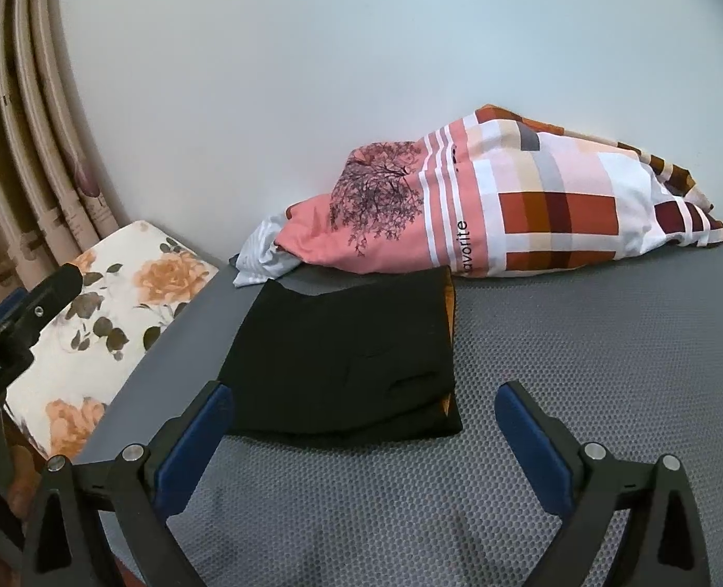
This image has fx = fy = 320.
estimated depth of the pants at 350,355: 32.1 centimetres
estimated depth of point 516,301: 36.5 centimetres
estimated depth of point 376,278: 49.0 centimetres
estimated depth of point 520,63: 36.4 centimetres
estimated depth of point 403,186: 42.3 centimetres
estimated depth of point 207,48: 45.5 centimetres
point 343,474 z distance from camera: 25.7 centimetres
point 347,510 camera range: 22.7 centimetres
